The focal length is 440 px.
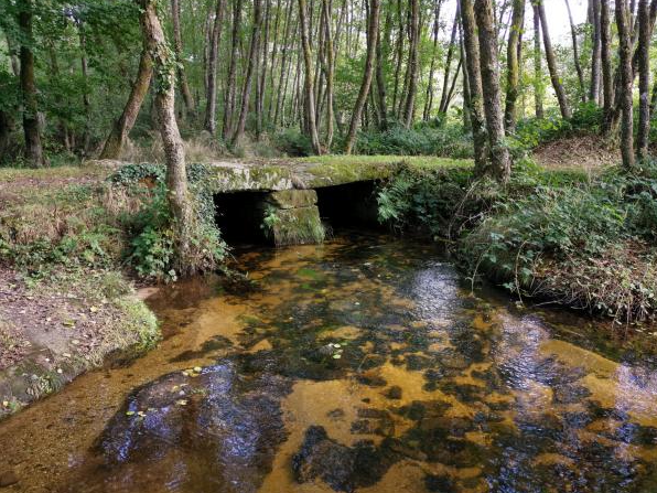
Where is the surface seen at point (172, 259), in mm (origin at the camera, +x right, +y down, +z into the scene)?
(-2295, 196, 6491)

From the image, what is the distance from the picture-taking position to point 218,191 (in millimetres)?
7902

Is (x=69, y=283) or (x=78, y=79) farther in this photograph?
(x=78, y=79)

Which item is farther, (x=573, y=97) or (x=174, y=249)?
(x=573, y=97)

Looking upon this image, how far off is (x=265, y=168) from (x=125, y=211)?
293cm

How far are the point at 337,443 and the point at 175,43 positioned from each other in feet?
44.9

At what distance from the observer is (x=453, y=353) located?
181 inches

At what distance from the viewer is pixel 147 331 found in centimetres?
482

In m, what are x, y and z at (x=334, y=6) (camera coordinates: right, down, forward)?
(0.31, -11.94, 21.99)

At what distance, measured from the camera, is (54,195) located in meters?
6.49

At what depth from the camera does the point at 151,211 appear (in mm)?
6535

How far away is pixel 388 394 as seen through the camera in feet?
12.7

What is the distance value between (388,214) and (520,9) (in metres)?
5.98

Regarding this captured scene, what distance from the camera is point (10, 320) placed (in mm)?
4163

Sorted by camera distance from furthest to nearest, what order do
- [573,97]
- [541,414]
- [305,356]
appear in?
[573,97], [305,356], [541,414]

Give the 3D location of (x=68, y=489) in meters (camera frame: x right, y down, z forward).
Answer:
(-1.61, 1.51, 2.72)

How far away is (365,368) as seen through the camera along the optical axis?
4.31 metres

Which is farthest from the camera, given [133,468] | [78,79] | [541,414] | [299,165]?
[78,79]

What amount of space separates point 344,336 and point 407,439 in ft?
6.00

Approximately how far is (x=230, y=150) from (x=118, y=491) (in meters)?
12.9

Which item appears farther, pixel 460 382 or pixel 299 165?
pixel 299 165

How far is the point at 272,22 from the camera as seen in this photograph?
23827 millimetres

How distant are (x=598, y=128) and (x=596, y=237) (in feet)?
20.8
